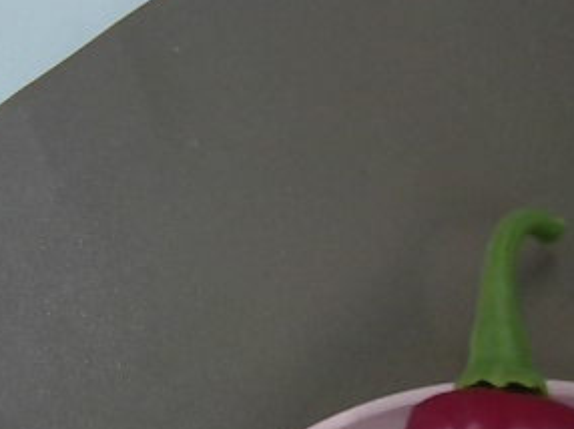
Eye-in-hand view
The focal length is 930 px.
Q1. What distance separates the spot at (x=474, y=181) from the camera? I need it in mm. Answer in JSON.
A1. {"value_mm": 218}

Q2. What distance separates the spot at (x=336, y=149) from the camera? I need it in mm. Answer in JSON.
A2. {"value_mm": 236}

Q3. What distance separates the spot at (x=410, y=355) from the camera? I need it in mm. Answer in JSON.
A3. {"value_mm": 218}

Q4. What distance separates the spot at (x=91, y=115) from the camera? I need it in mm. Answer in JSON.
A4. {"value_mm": 272}

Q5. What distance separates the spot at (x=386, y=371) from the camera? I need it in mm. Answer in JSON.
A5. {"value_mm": 220}

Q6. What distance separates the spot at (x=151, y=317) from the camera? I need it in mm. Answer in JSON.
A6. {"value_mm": 250}

